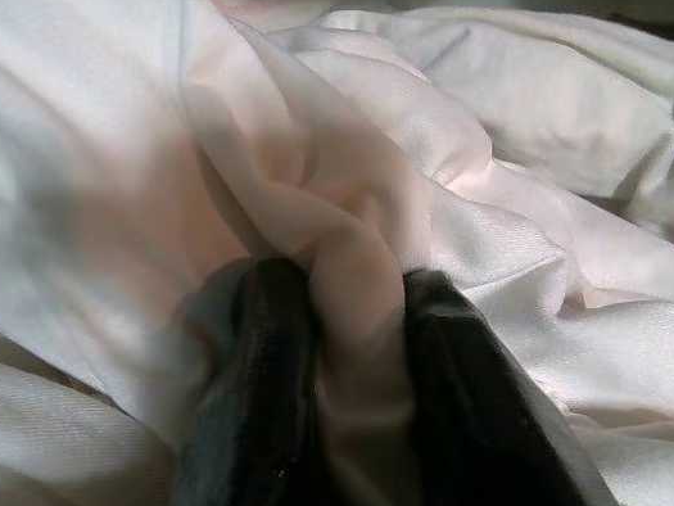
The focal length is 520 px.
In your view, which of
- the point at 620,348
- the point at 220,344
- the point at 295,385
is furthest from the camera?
the point at 620,348

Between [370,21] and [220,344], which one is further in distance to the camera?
[370,21]

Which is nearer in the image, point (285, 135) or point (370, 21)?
point (285, 135)

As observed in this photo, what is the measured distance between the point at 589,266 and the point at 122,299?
0.12m

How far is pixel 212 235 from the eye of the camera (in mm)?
95

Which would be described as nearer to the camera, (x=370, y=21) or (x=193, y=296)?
(x=193, y=296)

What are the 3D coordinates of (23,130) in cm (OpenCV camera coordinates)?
(-5.4, -2.1, 8.7)

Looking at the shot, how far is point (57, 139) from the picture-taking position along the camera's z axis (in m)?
0.09

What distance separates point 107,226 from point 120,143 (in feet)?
0.05

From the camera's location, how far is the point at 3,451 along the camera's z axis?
0.237 ft

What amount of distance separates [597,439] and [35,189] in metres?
0.11

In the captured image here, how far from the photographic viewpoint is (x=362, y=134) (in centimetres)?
9.8

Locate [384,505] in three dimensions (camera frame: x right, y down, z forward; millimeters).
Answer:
(6, 32, 66)

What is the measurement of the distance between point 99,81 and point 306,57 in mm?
44

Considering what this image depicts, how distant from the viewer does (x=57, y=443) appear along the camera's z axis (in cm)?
7.3

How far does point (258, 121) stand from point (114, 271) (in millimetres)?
39

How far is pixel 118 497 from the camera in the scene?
2.71 inches

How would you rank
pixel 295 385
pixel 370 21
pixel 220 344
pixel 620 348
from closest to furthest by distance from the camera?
pixel 295 385
pixel 220 344
pixel 620 348
pixel 370 21

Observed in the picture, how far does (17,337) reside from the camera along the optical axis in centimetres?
8.4

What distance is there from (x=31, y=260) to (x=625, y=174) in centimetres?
15.8

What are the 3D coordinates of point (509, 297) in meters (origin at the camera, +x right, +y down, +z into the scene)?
(0.034, 0.009, 0.103)

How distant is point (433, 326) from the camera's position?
0.235ft

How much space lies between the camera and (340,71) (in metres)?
0.11
